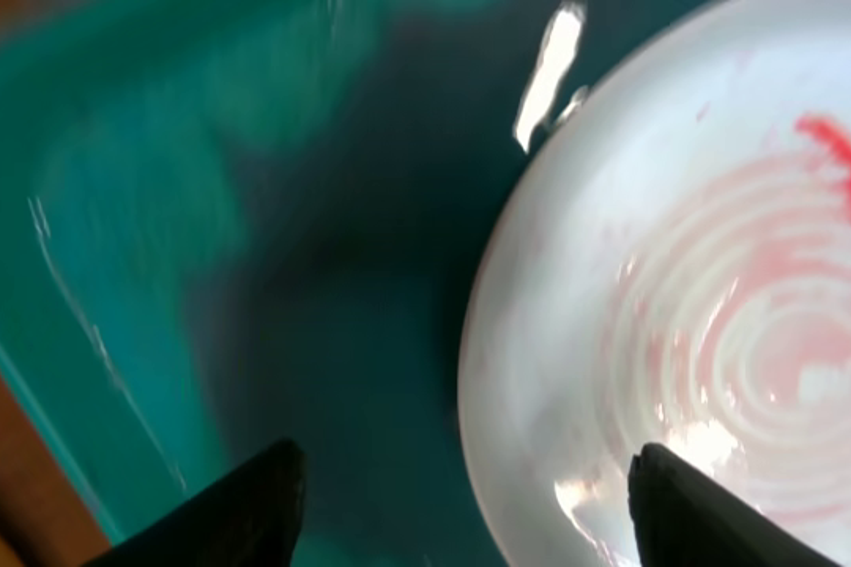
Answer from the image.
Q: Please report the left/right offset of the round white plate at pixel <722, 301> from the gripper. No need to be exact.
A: Right: 67 mm.
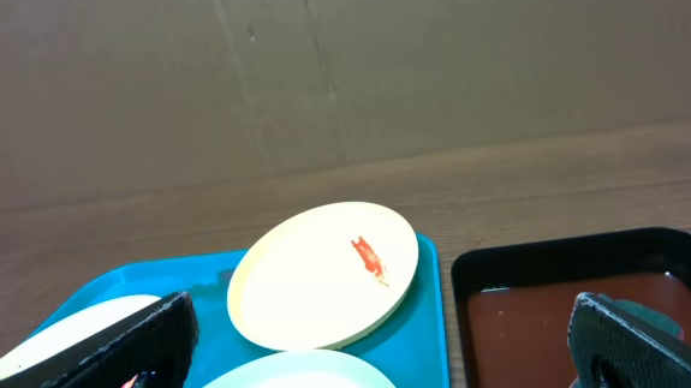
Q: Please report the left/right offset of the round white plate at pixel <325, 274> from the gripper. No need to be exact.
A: Left: 59 mm.
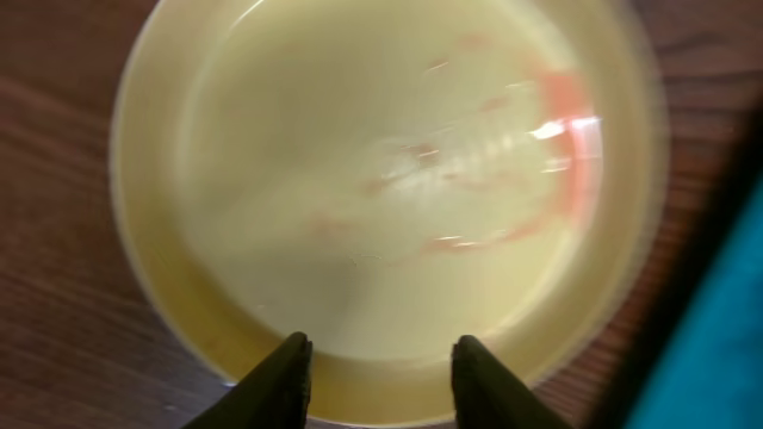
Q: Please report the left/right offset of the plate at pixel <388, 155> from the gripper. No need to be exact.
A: Right: 2 mm.
